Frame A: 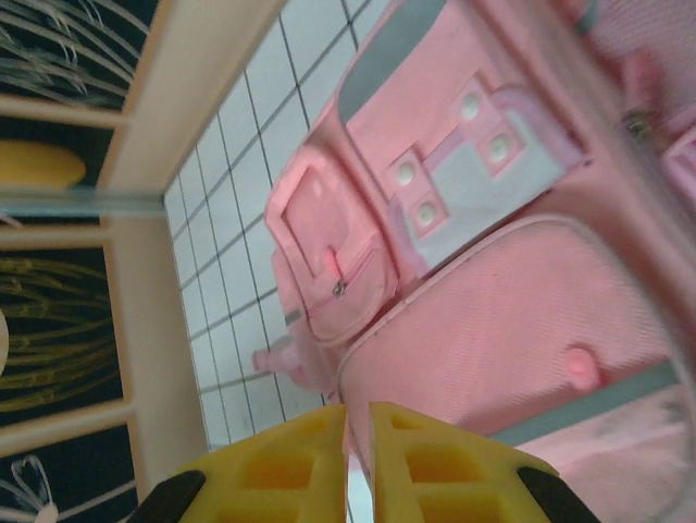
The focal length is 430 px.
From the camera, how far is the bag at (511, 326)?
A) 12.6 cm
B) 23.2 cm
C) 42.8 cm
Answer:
B) 23.2 cm
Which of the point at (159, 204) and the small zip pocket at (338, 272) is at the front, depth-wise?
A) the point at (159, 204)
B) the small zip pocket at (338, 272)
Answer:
B) the small zip pocket at (338, 272)
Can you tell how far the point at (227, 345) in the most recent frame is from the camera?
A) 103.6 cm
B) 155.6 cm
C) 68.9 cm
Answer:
C) 68.9 cm
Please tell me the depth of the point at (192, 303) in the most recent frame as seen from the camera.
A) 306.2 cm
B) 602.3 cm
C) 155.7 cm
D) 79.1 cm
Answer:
D) 79.1 cm
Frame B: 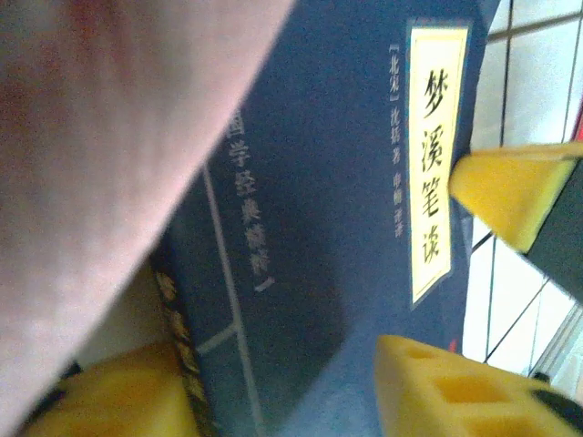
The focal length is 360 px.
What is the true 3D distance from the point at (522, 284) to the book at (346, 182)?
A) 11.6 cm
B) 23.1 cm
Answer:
B) 23.1 cm
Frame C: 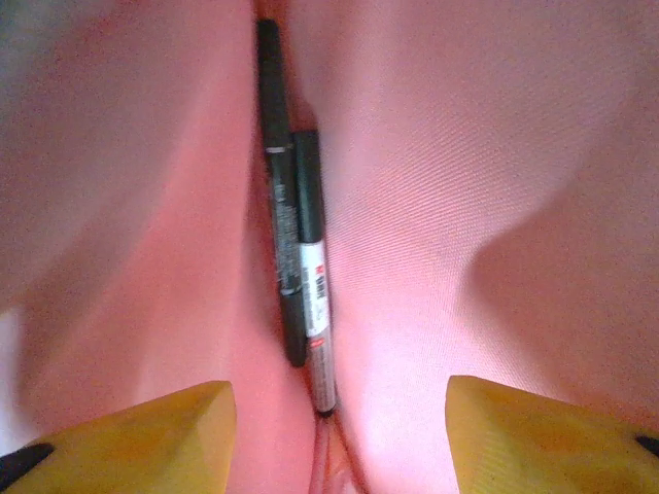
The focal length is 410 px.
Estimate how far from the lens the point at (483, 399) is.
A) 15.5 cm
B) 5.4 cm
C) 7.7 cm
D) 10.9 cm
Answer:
C) 7.7 cm
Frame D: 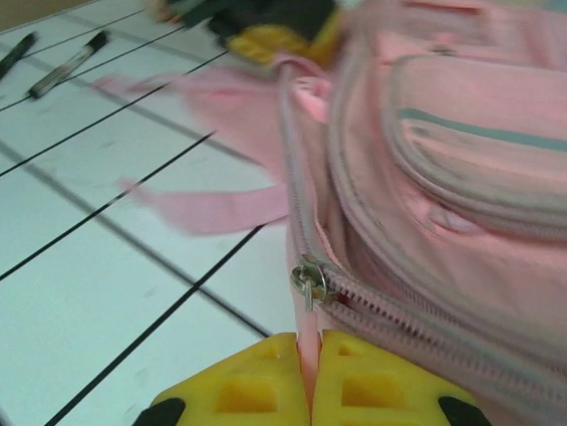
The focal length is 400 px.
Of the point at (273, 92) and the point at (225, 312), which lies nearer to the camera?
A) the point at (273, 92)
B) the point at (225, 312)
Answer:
B) the point at (225, 312)
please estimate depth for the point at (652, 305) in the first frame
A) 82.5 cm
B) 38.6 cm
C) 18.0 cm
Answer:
C) 18.0 cm
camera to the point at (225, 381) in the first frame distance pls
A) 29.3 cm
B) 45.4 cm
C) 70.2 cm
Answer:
C) 70.2 cm
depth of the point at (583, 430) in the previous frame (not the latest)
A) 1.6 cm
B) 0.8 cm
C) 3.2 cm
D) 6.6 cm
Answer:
D) 6.6 cm
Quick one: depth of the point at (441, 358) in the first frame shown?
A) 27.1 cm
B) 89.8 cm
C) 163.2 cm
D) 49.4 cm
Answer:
A) 27.1 cm
